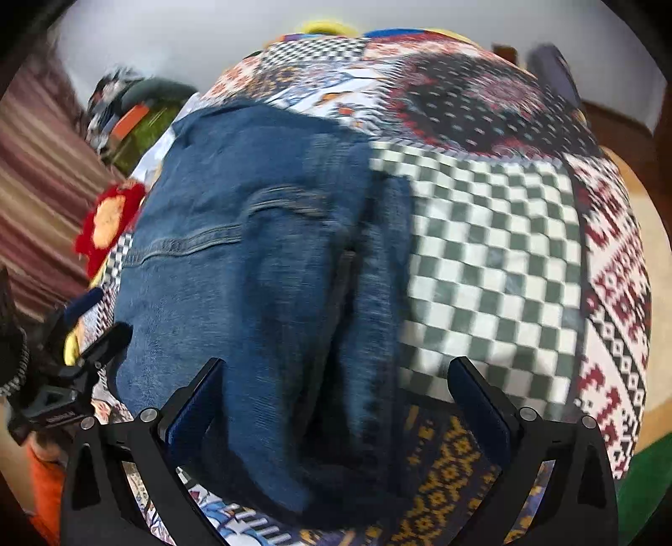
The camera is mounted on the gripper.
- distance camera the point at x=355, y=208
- That's 114 mm.
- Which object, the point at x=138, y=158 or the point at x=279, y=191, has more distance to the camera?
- the point at x=138, y=158
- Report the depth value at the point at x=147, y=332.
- 132 mm, roughly.
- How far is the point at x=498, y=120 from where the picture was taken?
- It's about 183 mm away.
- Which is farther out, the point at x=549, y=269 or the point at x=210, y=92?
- The point at x=210, y=92 is the farther one.
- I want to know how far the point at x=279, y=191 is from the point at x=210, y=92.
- Estimated: 630 mm.
